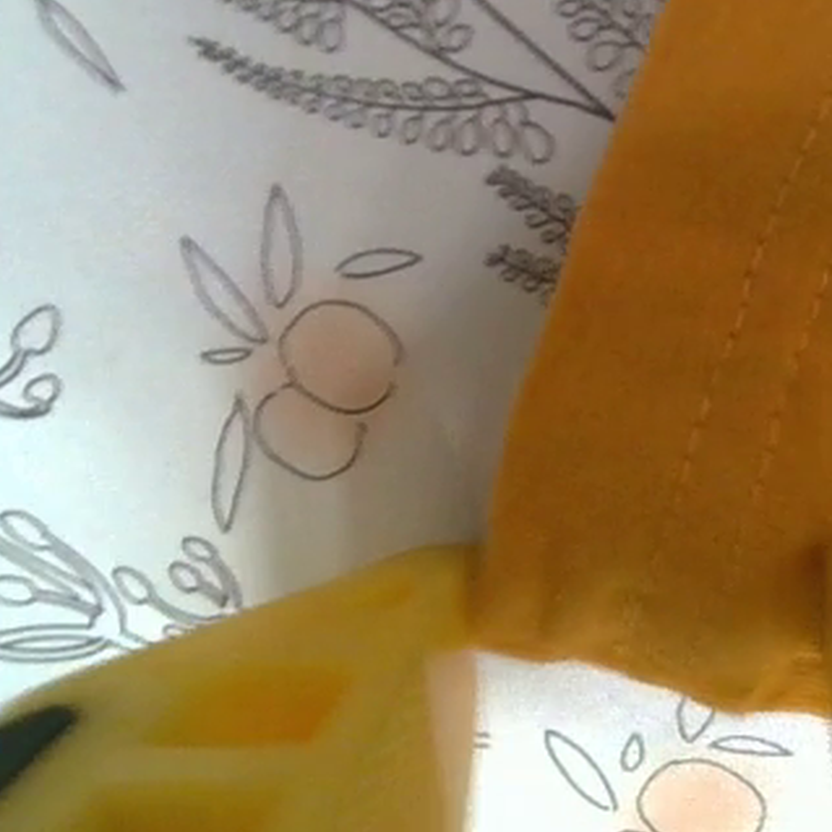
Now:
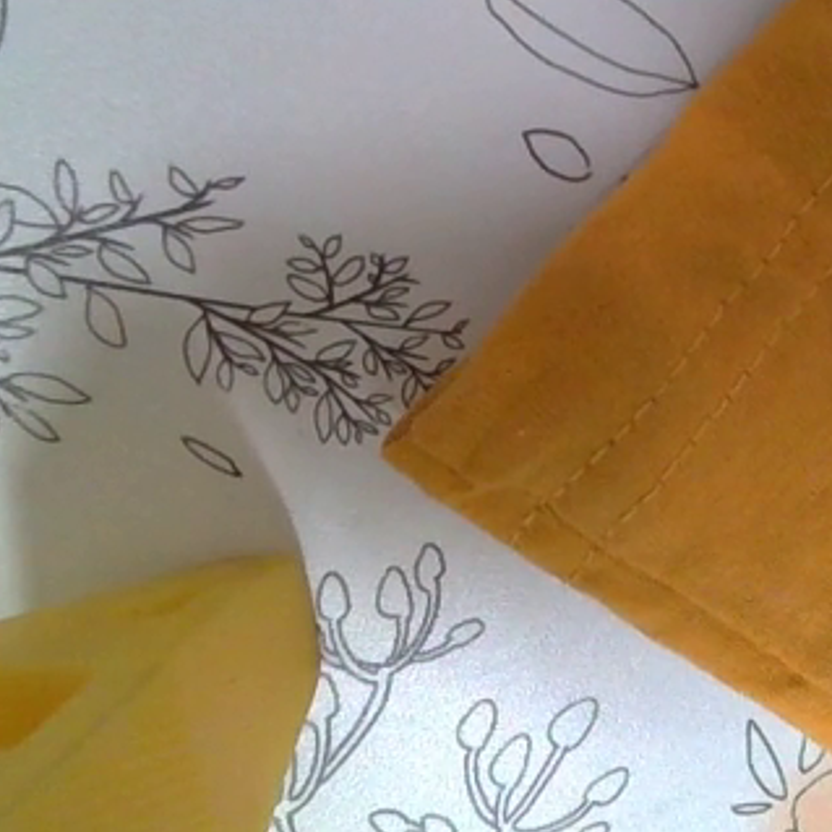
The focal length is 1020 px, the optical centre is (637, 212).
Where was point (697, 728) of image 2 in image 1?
[116, 250]
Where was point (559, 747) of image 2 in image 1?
out of view
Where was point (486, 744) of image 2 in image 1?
out of view
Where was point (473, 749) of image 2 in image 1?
out of view
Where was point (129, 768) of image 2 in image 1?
on the gripper
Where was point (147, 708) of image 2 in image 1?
on the gripper
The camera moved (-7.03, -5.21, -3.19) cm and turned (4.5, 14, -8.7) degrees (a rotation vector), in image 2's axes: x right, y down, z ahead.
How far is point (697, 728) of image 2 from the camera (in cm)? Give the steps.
In image 1: (116, 250)
Lens distortion: small
With the camera's turn undone = (116, 250) rotated by (-4.5, -14, 8.7) degrees = (-260, 229)
Shift in x = -260 - 697 = -957 px
Pixels from centre = -260 - 637 = -897 px
Depth = (focal length × move right - pixels from centre × move ahead) / shift = (1020 × (-7.03) - (-897) × (-3.19)) / (-957) = (-7170.6 - 2861.43) / (-957) = -10032.03 / (-957) = 10.5 cm
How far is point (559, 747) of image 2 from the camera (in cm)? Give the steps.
In image 1: out of view, so can't triangulate
Depth ≈ 10.1 cm
